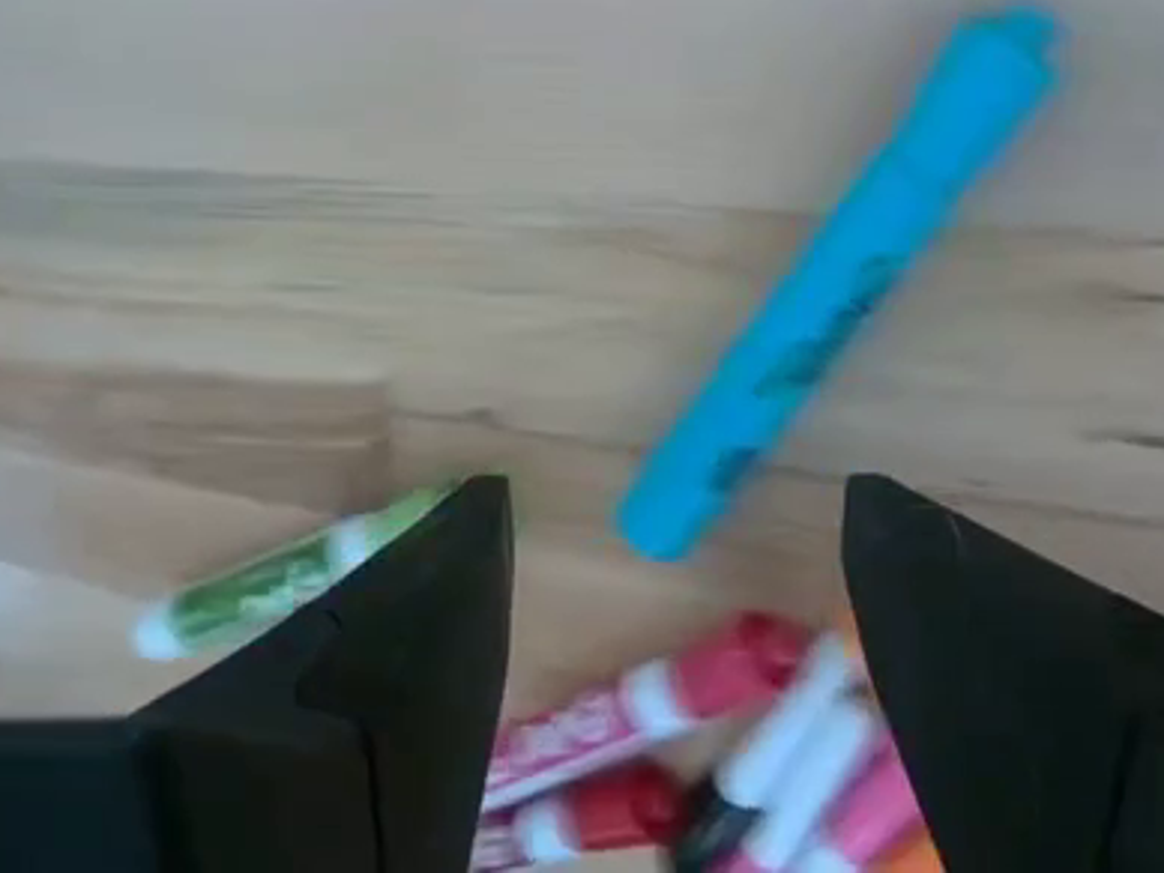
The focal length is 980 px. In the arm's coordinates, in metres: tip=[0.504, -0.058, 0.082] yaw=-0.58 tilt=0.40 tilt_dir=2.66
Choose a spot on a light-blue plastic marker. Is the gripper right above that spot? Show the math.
Light-blue plastic marker: at (988, 79)
Going straight down, the gripper lands at: (801, 305)
Error right in the image ≈ 0.023 m
Error up in the image ≈ 0.039 m
Image right, in the arm's axes = (cos(yaw), sin(yaw)) = (cos(-0.58), sin(-0.58)) = (0.836, -0.548)
Image up, in the arm's axes = (-sin(yaw), cos(yaw)) = (0.548, 0.836)
Move = error right × image right + error up × image up = 0.023 × (0.836, -0.548) + 0.039 × (0.548, 0.836) = (0.041, 0.020) m
Goal = tip + move = (0.504, -0.058) + (0.041, 0.020) = (0.545, -0.038) m
Distance to move = √(0.041² + 0.020²) = 0.046 m
Lined up (within 0.02 m)? 0.046 ≥ 0.02, so no
